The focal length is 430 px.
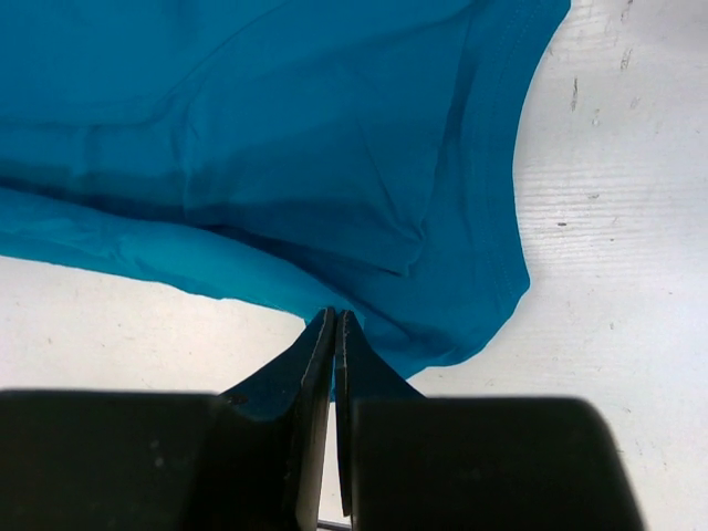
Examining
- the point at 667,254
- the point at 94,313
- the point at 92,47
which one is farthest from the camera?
the point at 94,313

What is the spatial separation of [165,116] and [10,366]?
1.208ft

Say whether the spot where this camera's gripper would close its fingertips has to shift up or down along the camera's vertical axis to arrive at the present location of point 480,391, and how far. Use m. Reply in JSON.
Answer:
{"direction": "down", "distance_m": 0.069}

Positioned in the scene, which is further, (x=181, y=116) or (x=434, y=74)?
(x=181, y=116)

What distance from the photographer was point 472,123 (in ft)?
0.767

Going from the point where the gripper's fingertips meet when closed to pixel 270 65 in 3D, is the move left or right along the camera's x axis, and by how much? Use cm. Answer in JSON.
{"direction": "left", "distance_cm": 4.2}

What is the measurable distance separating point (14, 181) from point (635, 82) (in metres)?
0.425

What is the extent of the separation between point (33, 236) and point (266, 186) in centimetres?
20.1

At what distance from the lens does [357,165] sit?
0.851 feet

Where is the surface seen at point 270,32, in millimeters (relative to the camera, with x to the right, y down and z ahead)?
(-47, -133, 239)

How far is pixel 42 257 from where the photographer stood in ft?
1.145

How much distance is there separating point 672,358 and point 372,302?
0.617ft

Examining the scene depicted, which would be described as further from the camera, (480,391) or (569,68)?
(480,391)

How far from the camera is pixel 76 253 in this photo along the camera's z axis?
0.336m

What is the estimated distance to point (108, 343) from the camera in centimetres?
39.9

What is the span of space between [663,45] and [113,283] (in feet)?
1.312

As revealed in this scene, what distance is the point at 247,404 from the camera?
0.240ft

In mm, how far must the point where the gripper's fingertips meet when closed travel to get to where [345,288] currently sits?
148

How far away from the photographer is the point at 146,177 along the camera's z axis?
0.302 m

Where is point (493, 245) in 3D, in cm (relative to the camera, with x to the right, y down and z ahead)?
(8.3, -1.6, 25.8)

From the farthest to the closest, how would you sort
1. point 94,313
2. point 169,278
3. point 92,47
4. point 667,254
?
point 94,313, point 169,278, point 92,47, point 667,254

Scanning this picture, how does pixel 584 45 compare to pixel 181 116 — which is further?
pixel 181 116

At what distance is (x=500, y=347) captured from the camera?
0.952 feet

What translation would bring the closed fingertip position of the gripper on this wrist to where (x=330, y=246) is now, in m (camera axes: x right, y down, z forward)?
(-0.010, -0.034, 0.137)

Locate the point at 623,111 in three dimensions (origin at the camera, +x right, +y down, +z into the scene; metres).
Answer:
(0.134, -0.080, 0.214)

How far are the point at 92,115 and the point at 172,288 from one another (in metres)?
0.135

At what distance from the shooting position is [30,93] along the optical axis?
0.956 feet
